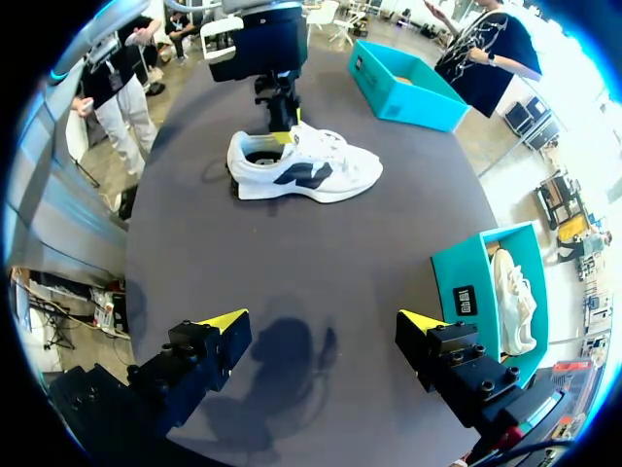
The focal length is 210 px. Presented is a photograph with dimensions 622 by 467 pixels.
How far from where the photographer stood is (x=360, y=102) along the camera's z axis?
1.708ft

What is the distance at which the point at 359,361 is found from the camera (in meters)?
0.30

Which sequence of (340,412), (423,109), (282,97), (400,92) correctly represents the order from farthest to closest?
(423,109) → (400,92) → (340,412) → (282,97)

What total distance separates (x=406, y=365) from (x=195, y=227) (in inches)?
18.67

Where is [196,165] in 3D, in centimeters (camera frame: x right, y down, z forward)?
(-28.2, -16.2, 36.7)

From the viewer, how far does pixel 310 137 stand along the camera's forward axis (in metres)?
0.31

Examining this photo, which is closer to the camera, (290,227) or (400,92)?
(290,227)

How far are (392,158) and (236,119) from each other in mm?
409

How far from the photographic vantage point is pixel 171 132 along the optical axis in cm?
38.5

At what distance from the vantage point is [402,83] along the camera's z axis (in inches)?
14.92

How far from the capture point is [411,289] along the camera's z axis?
360 mm

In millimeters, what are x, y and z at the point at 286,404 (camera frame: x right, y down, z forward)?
(-65, 279, 258)

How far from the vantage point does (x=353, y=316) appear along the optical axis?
0.33 m

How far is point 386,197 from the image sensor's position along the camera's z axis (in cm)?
41.5

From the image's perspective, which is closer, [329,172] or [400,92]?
[329,172]

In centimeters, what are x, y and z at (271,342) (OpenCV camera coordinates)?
(-8.5, 16.7, 29.2)

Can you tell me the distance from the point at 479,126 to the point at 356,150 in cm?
351.1

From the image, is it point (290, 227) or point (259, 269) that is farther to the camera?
point (290, 227)

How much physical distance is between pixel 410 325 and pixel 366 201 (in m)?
0.33

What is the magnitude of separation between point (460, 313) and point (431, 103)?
55.5 centimetres

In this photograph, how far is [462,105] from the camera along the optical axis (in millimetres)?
430

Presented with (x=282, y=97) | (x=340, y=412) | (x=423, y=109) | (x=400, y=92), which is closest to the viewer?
(x=282, y=97)

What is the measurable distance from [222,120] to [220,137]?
2.86 inches
